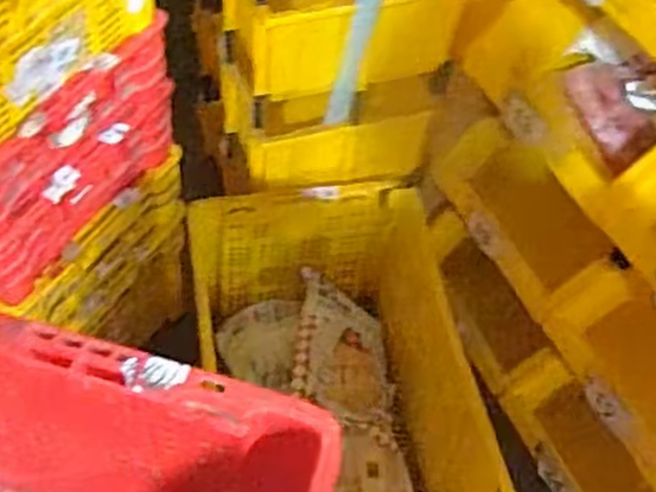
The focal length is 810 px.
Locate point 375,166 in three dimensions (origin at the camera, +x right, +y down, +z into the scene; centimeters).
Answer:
(8.6, -16.3, 165.3)

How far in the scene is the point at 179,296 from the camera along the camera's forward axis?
1.534m

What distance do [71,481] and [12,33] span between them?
0.471m

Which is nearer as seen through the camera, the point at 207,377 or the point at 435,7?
the point at 207,377

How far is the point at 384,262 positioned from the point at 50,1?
87.5 cm

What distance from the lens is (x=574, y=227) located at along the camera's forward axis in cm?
134.8

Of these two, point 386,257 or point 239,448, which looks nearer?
point 239,448

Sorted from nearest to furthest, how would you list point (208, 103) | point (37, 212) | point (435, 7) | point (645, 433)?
point (37, 212)
point (645, 433)
point (435, 7)
point (208, 103)

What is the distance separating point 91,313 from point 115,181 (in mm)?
250

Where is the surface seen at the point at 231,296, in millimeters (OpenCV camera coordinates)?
(-192, 96, 1556)

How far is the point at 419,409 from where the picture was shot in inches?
59.64

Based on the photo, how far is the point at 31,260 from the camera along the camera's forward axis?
41.65 inches

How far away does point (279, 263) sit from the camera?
1.508 metres

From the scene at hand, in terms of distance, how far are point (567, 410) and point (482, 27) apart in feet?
2.151

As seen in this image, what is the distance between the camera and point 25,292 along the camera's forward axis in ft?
3.531

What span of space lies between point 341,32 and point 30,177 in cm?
54.5

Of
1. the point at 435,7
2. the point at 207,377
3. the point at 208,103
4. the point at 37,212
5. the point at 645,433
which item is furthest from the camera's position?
the point at 208,103

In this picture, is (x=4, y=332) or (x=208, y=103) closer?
(x=4, y=332)

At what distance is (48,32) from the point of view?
0.888 meters

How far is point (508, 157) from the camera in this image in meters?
1.383

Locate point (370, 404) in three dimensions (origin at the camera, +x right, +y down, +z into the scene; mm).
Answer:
(65, 275, 1464)

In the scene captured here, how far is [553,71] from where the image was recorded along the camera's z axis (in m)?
1.301

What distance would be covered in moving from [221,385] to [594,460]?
3.286 feet
